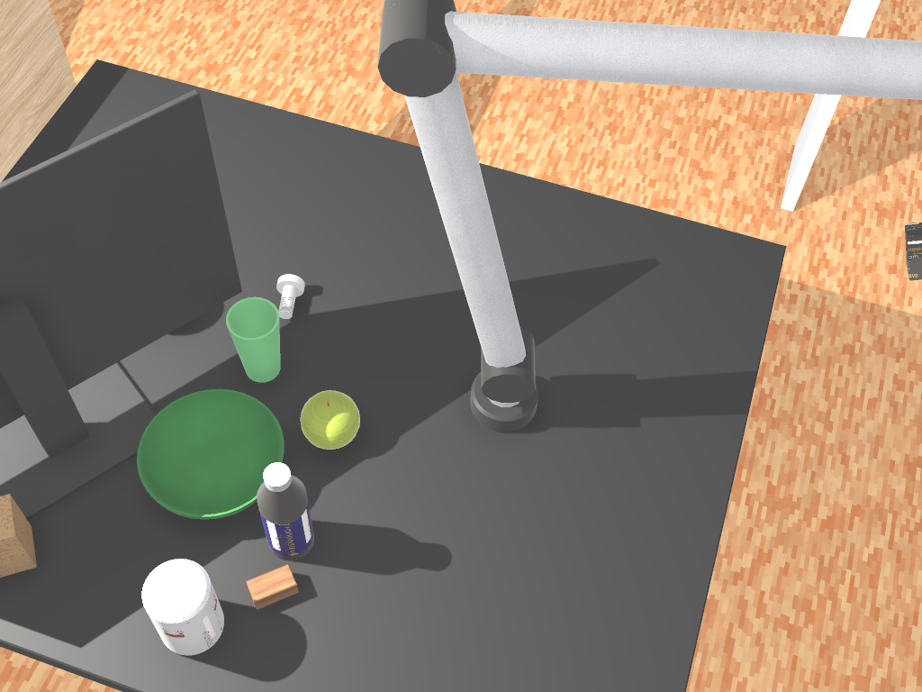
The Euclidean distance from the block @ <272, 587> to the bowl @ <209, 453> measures 0.21 m.
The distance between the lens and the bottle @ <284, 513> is 1.25 m.
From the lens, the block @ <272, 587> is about 1.31 m away.
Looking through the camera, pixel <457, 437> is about 1.46 m away.
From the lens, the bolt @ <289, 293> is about 1.54 m away.
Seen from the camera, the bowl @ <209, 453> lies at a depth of 1.43 m.
